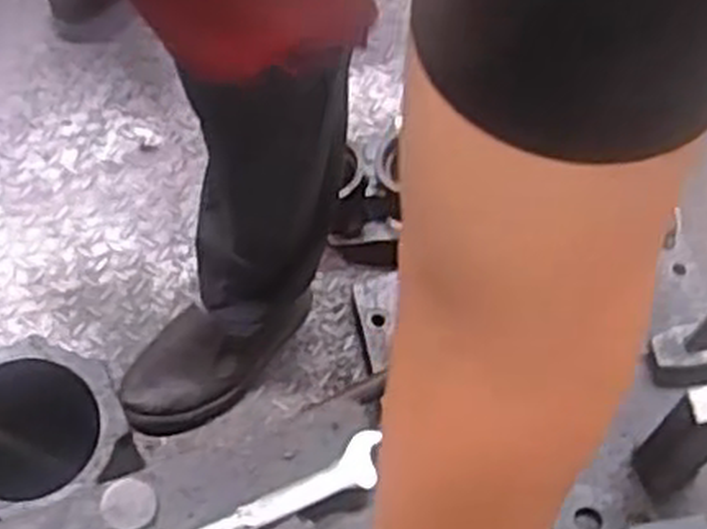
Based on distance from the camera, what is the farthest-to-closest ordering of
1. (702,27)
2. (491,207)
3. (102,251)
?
(102,251), (491,207), (702,27)

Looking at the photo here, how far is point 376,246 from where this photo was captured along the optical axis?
1.290m

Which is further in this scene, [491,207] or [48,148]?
[48,148]

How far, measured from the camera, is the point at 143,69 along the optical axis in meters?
1.344

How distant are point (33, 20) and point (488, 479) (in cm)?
118.2

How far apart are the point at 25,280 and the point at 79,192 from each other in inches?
5.44

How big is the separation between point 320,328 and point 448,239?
869 millimetres

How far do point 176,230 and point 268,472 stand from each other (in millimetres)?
607

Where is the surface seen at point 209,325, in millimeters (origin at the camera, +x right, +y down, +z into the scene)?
(-164, 69, 1120)

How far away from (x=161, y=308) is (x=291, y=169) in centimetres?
34.2

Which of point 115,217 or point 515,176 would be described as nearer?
point 515,176

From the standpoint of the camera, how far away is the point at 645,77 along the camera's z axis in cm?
27.5

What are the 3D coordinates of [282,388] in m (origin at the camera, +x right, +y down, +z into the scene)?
(-0.082, 0.143, 1.136)

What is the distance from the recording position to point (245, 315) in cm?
106.2

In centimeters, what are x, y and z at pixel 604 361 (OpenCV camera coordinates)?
(8.0, 3.2, 32.6)

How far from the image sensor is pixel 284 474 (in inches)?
27.25

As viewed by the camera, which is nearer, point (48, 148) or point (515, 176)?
point (515, 176)

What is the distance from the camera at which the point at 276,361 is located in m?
1.155

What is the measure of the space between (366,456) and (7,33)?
938 mm

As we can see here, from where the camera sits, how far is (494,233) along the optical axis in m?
0.308

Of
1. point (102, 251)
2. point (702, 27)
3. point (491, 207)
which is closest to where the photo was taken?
point (702, 27)

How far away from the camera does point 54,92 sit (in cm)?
131.3

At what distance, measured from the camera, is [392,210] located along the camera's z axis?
119.3 cm
